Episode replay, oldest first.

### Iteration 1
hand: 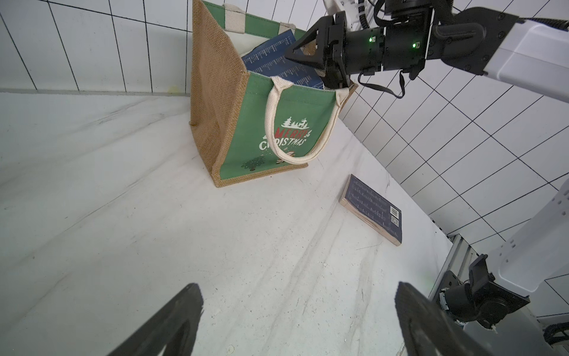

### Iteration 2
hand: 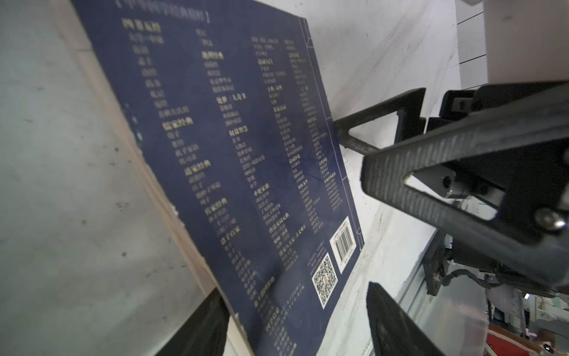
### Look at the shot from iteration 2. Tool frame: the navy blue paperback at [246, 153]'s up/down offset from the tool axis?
Shift 5.4 cm up to line up.

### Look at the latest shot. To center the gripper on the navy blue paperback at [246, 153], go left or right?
Left, as far as I can tell.

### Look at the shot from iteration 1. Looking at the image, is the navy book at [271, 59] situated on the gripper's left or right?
The navy book at [271, 59]? left.

